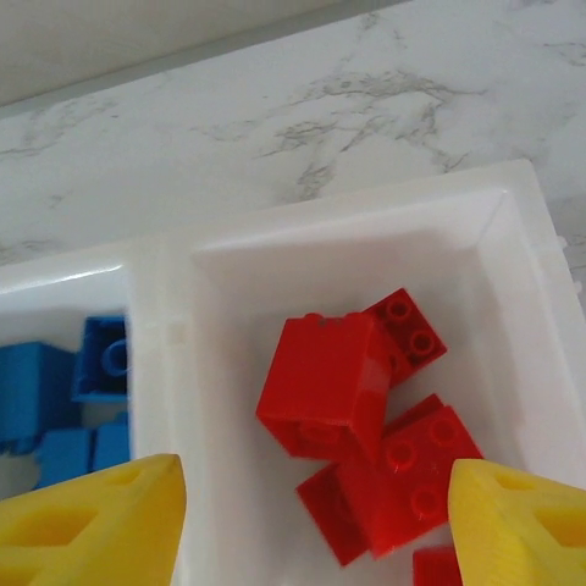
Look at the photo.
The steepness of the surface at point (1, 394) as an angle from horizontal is 2 deg.
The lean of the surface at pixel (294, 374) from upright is 60 deg.
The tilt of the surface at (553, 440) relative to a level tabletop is 90 deg.
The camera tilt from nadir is 20 deg.
